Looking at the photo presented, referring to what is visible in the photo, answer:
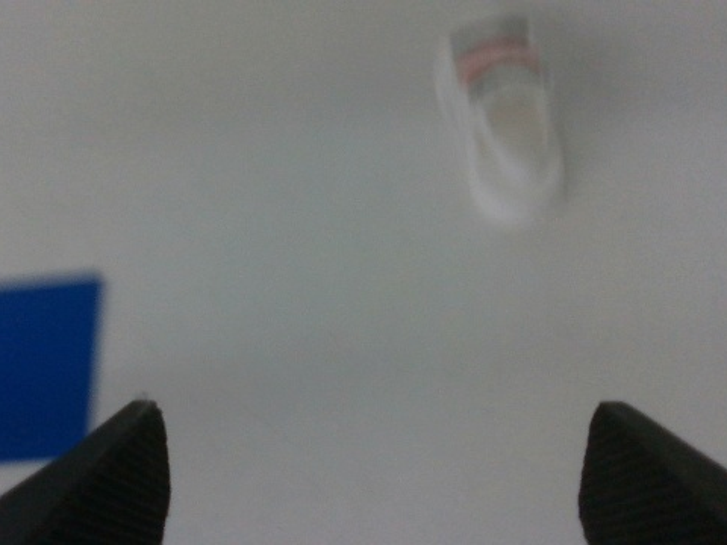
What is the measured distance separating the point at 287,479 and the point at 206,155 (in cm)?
19.3

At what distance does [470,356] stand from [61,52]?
336 mm

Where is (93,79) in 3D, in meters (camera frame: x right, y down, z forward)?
(-0.175, -0.125, 0.437)

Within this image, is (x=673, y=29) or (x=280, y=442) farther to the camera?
(x=673, y=29)

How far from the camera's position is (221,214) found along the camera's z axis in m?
0.385

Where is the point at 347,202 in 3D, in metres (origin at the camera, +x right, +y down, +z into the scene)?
(-0.009, -0.039, 0.381)

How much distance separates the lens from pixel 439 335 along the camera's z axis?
34.6cm

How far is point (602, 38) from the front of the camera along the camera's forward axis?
1.327ft

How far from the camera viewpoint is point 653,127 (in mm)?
377

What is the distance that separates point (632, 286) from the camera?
1.131 feet

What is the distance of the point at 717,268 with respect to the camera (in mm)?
344

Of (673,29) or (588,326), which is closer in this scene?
(588,326)

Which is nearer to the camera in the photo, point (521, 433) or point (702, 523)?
point (702, 523)

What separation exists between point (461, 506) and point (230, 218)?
19.4 centimetres

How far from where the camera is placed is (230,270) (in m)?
0.371

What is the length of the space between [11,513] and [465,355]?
0.278 meters

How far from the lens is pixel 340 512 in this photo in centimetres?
31.8

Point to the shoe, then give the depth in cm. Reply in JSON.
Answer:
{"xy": [503, 129], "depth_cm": 34.3}
